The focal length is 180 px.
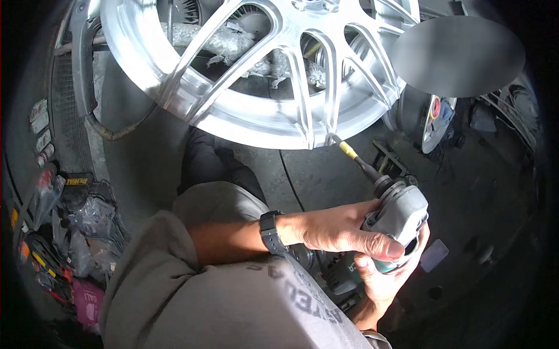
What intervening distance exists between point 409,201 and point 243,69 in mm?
234

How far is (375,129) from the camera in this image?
5.623 ft

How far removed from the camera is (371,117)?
30.6 centimetres

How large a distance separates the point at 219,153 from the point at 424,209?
620 mm

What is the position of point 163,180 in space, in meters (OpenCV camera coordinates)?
(-0.334, 0.006, 0.458)

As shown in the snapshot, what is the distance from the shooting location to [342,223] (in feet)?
0.614

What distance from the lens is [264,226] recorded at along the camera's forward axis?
0.232 meters

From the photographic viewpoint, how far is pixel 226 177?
557mm

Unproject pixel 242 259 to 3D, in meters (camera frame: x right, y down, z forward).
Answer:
(-0.047, 0.118, 0.238)

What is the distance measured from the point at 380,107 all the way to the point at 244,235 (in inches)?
13.68

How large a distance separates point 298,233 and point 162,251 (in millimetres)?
195

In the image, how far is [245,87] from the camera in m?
0.955

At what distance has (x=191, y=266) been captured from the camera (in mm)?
221

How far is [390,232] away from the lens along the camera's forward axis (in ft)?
0.498

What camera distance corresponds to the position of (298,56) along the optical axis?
0.203 meters

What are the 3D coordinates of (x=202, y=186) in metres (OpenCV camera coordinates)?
(-0.202, 0.024, 0.466)
